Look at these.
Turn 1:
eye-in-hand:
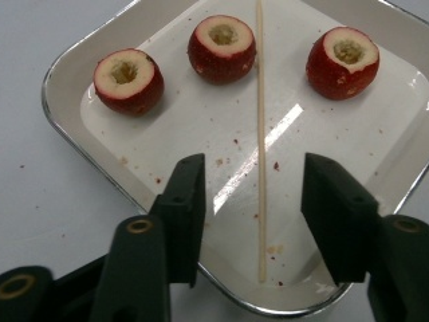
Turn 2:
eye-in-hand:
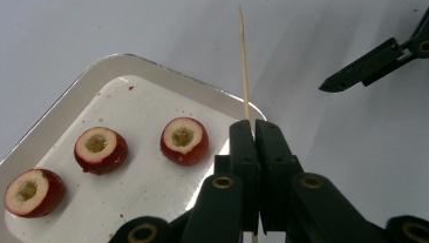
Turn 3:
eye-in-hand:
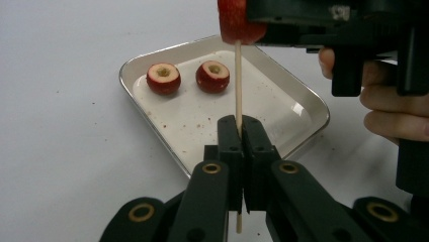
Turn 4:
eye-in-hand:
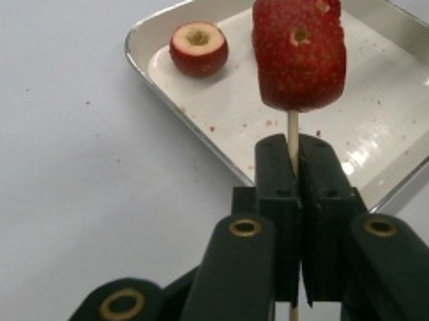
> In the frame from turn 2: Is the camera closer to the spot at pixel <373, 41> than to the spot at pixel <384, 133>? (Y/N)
N
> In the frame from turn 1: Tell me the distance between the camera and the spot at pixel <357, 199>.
2.6 in
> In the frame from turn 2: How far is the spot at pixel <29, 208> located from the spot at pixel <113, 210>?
1.8 in
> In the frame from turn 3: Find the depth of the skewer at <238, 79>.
3.5 in
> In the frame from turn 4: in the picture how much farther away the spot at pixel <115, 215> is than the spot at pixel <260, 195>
3.3 in
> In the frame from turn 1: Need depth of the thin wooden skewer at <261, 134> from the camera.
5.2 in
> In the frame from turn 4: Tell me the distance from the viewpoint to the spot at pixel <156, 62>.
8.2 in
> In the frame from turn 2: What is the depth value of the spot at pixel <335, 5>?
9.1 in
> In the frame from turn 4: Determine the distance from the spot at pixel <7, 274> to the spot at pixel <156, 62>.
4.7 in
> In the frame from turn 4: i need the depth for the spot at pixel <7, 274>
5.8 in
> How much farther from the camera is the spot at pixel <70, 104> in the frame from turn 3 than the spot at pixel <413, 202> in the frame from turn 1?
2.3 in
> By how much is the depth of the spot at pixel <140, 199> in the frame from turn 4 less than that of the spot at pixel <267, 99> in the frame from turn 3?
2.2 in
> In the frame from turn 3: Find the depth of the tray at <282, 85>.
9.1 in
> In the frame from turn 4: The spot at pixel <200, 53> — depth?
7.3 in
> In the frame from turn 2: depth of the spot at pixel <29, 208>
5.9 in
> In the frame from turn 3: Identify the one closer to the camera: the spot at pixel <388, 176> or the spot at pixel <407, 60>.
the spot at pixel <407, 60>
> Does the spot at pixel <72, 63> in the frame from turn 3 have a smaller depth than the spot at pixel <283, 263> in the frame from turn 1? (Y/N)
N
